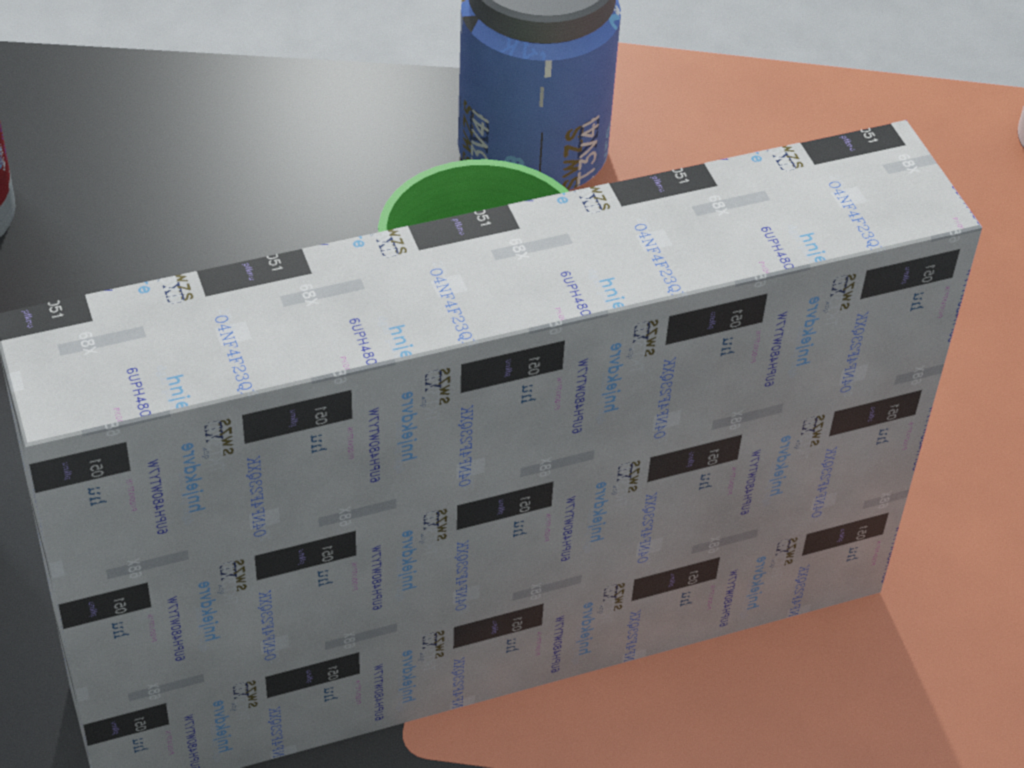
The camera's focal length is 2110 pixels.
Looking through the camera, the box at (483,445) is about 661 mm away.
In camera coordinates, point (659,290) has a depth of 641 mm.
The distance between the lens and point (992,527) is 834 mm.
